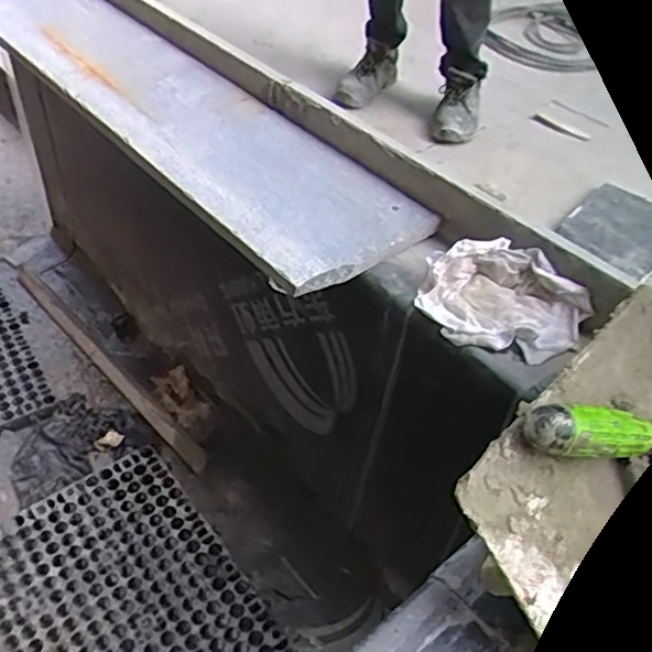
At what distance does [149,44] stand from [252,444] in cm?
64.0

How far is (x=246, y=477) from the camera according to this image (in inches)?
42.44

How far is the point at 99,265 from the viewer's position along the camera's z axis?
1.326m

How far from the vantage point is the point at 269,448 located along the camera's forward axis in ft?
3.511

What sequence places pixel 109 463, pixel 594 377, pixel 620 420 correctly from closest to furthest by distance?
pixel 620 420
pixel 594 377
pixel 109 463

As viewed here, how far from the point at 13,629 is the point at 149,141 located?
644mm

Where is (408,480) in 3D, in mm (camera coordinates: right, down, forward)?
(104, 196, 842)

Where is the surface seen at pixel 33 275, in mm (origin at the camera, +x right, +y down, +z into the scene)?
(-592, -101, 1348)

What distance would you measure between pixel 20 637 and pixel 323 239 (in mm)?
641

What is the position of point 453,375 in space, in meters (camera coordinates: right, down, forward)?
(0.128, 0.049, 0.670)

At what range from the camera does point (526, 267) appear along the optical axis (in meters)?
0.665

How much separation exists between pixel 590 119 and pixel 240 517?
83.81 inches

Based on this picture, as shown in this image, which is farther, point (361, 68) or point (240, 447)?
point (361, 68)

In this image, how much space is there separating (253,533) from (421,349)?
0.473m

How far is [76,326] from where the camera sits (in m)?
1.264

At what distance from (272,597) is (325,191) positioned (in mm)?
559

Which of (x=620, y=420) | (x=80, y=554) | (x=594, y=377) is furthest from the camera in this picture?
(x=80, y=554)

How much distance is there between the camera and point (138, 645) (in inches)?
33.25

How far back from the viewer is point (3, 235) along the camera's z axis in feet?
4.750

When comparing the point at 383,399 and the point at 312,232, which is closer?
the point at 312,232

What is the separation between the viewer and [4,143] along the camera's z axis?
172.7 centimetres

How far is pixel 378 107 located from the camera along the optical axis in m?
1.916

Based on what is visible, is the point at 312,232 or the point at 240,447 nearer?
the point at 312,232
